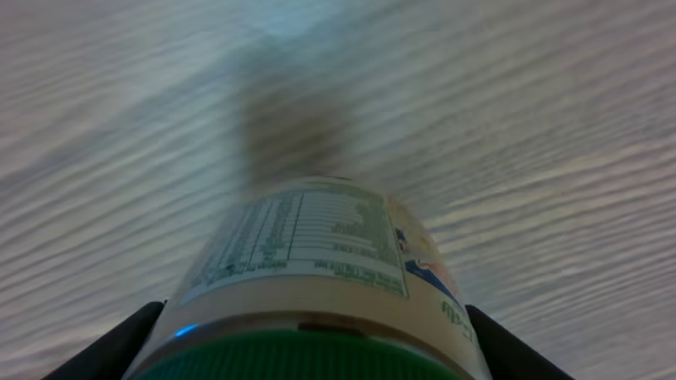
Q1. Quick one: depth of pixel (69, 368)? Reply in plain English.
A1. From where the picture was taken, pixel (69, 368) is about 0.062 meters away.

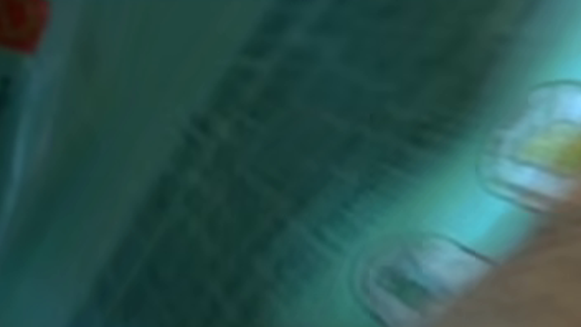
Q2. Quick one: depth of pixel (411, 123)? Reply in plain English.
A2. From where the picture was taken, pixel (411, 123) is about 0.079 meters away.

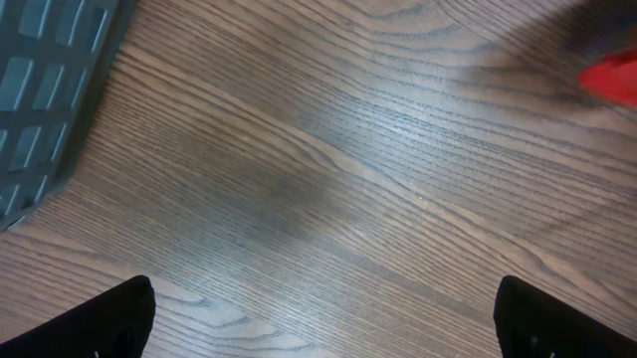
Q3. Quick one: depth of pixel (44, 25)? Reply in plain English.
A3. From where the picture was taken, pixel (44, 25) is about 0.145 meters away.

